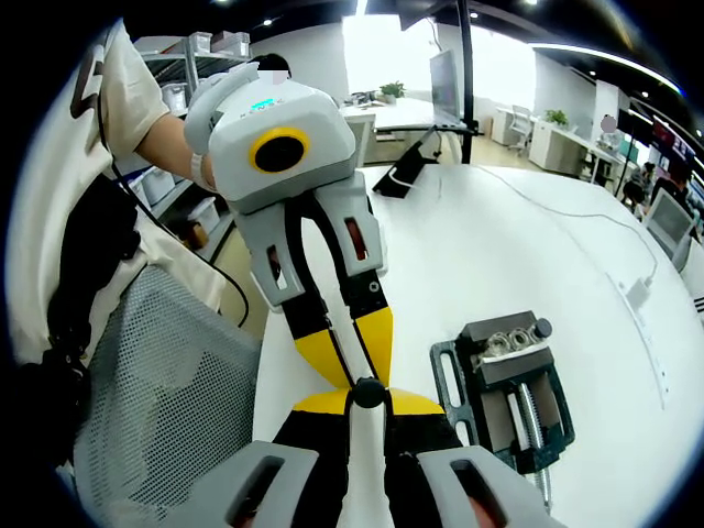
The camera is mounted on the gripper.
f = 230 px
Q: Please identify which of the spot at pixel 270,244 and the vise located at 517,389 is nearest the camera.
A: The spot at pixel 270,244
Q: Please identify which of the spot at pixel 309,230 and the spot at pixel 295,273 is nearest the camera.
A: The spot at pixel 295,273
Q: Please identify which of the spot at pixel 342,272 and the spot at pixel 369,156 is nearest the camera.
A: The spot at pixel 342,272
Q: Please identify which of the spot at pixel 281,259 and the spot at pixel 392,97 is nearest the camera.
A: The spot at pixel 281,259
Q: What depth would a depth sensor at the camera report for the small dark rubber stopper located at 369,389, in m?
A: Approximately 0.117 m
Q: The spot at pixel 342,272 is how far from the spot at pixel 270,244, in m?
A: Approximately 0.045 m
